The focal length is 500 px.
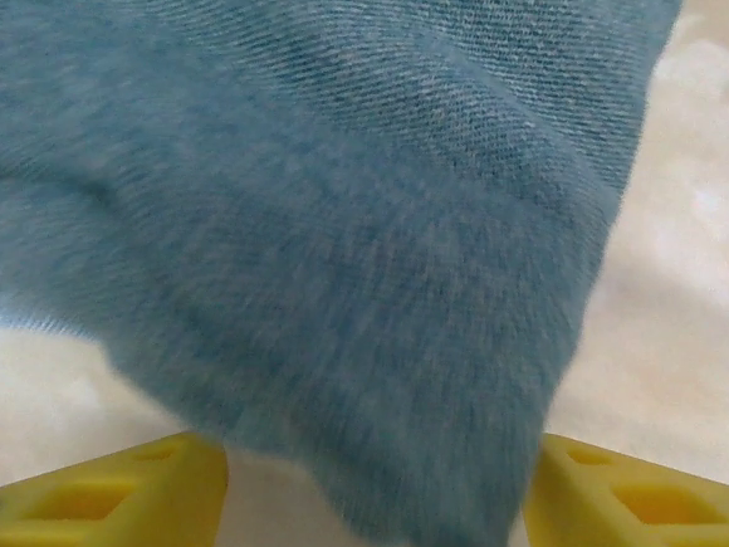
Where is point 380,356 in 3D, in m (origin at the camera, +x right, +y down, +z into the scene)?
(0.003, 0.016, 0.096)

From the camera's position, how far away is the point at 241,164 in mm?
98

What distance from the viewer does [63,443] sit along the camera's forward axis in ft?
0.341

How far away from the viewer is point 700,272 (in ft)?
0.370

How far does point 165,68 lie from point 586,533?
0.111 m

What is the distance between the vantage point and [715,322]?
4.40 inches

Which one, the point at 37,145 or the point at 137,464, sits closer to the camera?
the point at 137,464

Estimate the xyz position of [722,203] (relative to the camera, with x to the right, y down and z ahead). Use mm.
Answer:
(84, -17, 115)

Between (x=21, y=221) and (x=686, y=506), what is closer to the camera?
(x=686, y=506)

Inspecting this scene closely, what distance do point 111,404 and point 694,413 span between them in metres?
0.129

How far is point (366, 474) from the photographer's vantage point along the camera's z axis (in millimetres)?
95

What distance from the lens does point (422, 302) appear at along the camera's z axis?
3.79 inches

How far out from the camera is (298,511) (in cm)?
10.4

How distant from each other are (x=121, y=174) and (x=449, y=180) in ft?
0.213

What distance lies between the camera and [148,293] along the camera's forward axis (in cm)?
9.7

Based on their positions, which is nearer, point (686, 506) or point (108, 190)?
point (686, 506)

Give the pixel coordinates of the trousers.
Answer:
[352,221]

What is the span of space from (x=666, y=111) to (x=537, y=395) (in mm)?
77
